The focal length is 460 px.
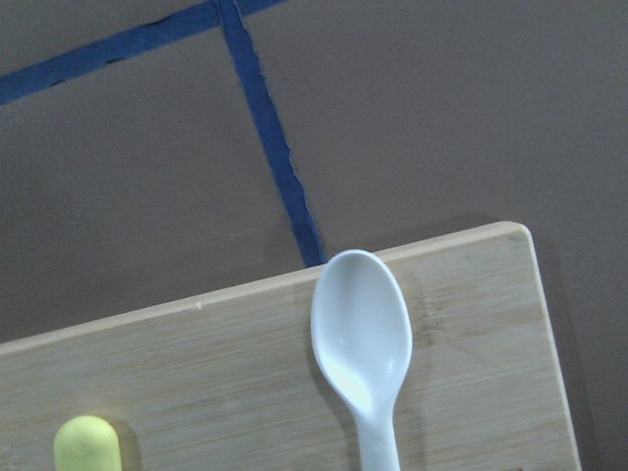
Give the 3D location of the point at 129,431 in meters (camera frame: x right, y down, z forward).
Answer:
(-0.068, 0.071, 0.167)

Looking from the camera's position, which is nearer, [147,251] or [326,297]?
[326,297]

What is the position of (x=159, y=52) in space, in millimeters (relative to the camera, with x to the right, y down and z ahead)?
(-58, -70, 171)

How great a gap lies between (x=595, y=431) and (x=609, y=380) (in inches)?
0.84

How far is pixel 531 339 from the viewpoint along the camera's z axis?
0.525 ft

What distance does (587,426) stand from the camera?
17.9cm

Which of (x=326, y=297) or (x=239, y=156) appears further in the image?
(x=239, y=156)

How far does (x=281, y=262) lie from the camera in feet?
0.576

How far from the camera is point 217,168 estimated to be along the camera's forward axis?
174mm

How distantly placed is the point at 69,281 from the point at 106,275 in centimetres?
1.5

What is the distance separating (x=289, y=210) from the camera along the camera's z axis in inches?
6.86

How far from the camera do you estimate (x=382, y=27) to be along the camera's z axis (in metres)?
0.169

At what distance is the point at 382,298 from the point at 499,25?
0.110 metres

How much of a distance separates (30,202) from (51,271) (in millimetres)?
28

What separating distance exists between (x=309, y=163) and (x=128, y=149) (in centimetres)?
6.9

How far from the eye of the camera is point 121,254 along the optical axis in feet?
0.581

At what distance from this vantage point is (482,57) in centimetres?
16.9

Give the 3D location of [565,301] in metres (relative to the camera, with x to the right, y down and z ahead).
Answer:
(0.096, 0.024, 0.175)

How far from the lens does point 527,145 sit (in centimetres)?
17.1

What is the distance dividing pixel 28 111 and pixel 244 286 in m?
0.107
